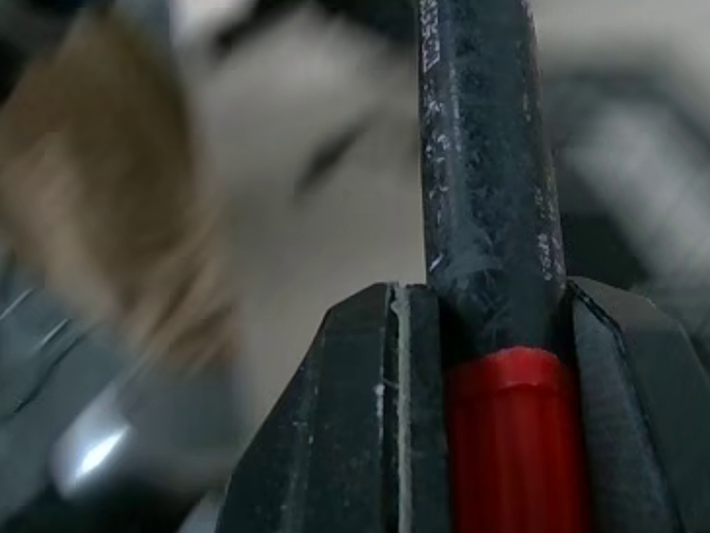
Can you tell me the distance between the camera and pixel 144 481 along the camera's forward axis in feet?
1.449

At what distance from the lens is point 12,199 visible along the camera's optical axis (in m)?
0.871

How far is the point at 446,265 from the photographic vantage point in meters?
0.090

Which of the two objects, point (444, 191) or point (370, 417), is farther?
point (444, 191)

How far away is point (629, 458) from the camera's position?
64mm

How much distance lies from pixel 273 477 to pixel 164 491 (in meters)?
0.405

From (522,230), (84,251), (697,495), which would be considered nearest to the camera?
(697,495)

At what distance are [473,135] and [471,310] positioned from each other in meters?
0.025

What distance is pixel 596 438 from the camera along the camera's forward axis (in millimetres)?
71

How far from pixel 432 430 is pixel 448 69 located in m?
0.055

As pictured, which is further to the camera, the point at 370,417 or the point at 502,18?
the point at 502,18

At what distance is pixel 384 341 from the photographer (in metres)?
0.076

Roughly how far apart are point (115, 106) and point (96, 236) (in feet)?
0.486

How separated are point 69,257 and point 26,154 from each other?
0.124 metres

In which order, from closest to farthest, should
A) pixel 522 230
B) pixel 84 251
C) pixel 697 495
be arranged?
1. pixel 697 495
2. pixel 522 230
3. pixel 84 251

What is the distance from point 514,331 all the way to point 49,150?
0.860 metres

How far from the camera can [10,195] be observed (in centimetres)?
86.8

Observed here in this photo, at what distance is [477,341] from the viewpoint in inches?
3.17

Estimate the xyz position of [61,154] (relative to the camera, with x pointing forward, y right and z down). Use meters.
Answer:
(0.859, -0.320, -0.123)

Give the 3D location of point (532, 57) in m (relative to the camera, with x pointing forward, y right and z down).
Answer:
(0.105, 0.025, -0.029)

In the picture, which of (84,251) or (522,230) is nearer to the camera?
(522,230)

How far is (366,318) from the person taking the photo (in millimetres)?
80

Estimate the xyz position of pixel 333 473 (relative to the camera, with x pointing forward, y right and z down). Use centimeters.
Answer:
(6.2, -0.2, 1.6)
